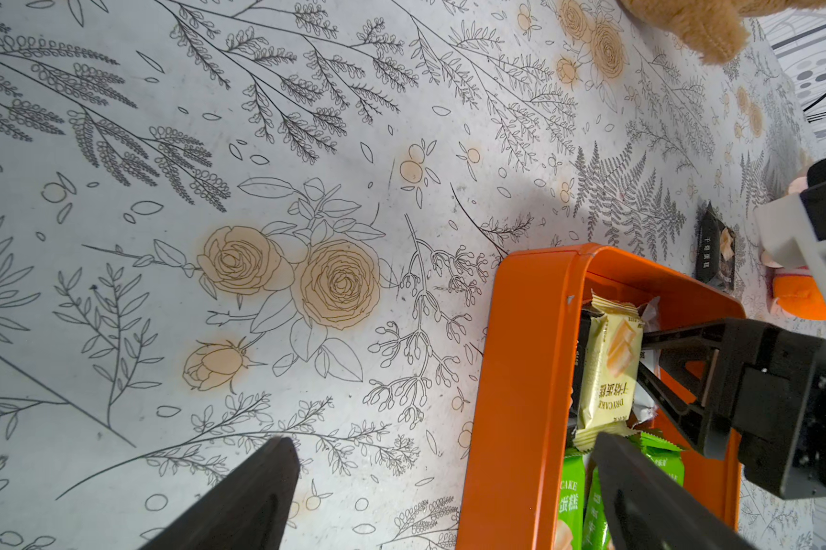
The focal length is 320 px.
Estimate how much forward motion is left before the fingertips draw level with the brown teddy at [699, 8]. I need it in inches. Reply in plain English.
Answer:
The brown teddy at [699, 8]: 8.2in.
In the eye-in-hand camera, how far vertically is the green packet at [658, 448] from the gripper's approach line in inches? Reply in plain English.
Answer:
Jog 4.8in down.
How big is the sideways gap from the hand to the green packet at [658, 448], and which way in inches? Reply in plain English.
Answer:
Looks like 6.1in right.
My fingers need to get to the shallow orange plastic storage box at [546, 281]. Left or right, up or down, forward or back, by how much each in inches? Reply in plain English.
Answer:
Should be 2.2in right, 0.3in up and 3.2in forward.
If the gripper were to line up with the brown teddy at [699, 8], would it shift left or right? Reply in plain English.
Answer:
Right!
